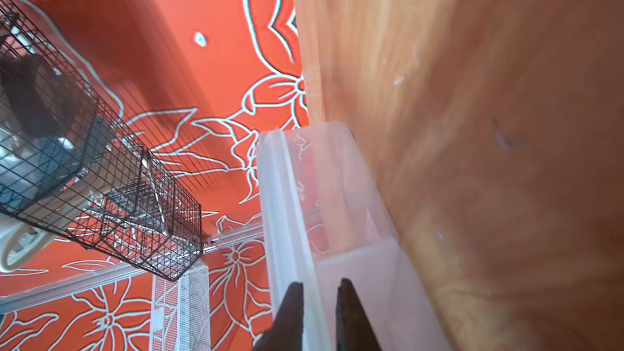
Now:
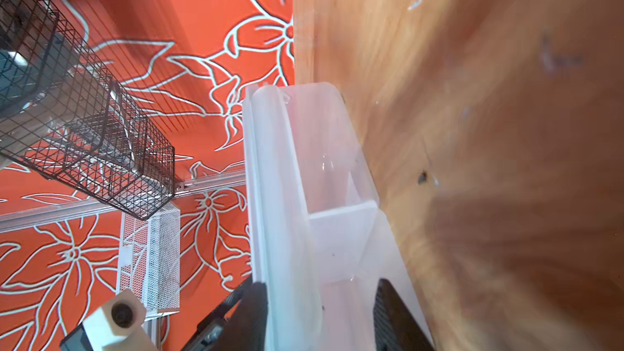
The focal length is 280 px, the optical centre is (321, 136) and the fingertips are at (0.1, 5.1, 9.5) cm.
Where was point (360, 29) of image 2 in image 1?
[359, 90]
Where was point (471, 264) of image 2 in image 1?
[483, 316]
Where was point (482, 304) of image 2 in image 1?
out of view
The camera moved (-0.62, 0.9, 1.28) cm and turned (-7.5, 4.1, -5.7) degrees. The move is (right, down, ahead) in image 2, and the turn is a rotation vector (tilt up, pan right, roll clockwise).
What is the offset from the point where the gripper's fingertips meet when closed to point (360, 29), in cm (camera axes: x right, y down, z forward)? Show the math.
Same point in image 1: (359, 90)
Lens distortion: small, but non-square pixels can throw off triangulation
Depth by eye ~ 14.3 cm
Right of the camera ~ 2.0 cm
Down from the camera ~ -5.1 cm
From the fingertips = (right, down, depth) - fingertips = (2.0, -5.1, 14.3) - (0.1, 5.1, 9.5) = (1.9, -10.2, 4.8) cm
Between the fingers? no
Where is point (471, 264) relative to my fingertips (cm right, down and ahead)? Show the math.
Same point in image 1: (483, 316)
Lens distortion: small
Corrected for the turn = (483, 316) rotated by (7.5, -4.1, 5.7) degrees = (432, 275)
Parallax in x = 432 - 471 = -39 px
Pixels from centre = 432 - 321 = 111 px
Depth = (focal length * move right - pixels from centre * move ahead) / parallax = (280 * (-0.62) - 111 * 1.28) / (-39) = (-173.6 - 142.08) / (-39) = -315.68 / (-39) = 8.1 cm
Right of the camera ~ 4.3 cm
Down from the camera ~ 3.5 cm
From the fingertips = (right, down, depth) - fingertips = (4.3, 3.5, 8.1) - (0.1, 5.1, 9.5) = (4.2, -1.6, -1.4) cm
Between the fingers? no
